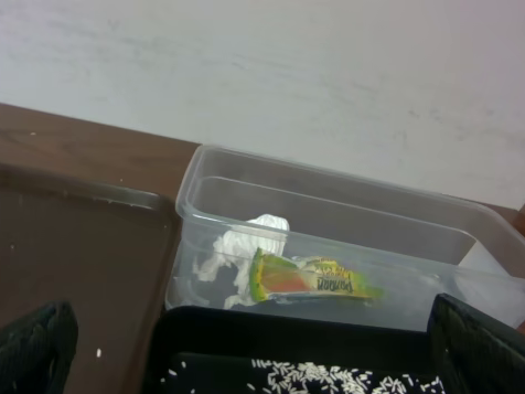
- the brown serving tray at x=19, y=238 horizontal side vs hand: left
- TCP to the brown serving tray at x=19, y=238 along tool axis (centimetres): 21
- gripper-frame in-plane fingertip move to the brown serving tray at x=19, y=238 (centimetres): left 21, then down 10
